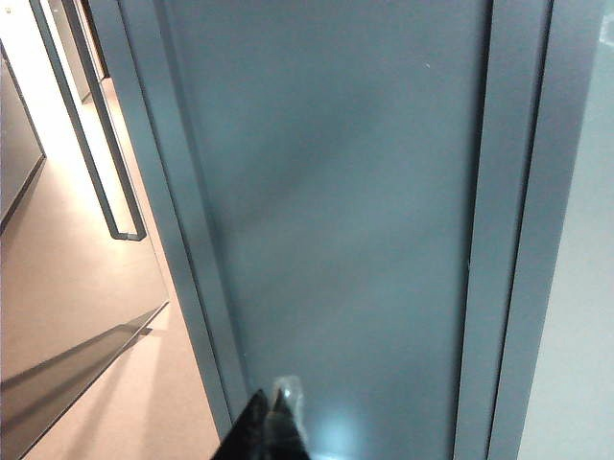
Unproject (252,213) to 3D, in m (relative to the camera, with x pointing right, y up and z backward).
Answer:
(-0.048, 0.012, -0.349)

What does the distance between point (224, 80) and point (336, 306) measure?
198 millimetres

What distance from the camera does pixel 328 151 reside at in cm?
30.7

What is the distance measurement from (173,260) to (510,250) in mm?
276

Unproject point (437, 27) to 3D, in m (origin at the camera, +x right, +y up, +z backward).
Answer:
(0.073, 0.117, -0.255)

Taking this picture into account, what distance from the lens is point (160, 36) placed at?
11.86 inches

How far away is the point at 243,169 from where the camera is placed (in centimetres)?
33.3

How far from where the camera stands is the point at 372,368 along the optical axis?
0.390 metres

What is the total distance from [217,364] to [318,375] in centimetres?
10.5

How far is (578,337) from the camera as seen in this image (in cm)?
33.3

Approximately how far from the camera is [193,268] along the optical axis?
392 millimetres

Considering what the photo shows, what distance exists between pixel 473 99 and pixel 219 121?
0.572ft

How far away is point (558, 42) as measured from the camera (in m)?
0.238

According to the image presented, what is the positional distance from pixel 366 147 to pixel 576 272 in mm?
173

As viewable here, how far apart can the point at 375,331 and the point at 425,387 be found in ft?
0.232

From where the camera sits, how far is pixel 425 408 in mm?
396

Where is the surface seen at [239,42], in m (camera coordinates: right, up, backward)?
(-0.048, 0.123, -0.290)

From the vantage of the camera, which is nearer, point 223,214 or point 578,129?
point 578,129

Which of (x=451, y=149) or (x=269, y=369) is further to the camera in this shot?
(x=269, y=369)

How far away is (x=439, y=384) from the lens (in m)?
0.378

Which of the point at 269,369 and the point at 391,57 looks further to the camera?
the point at 269,369
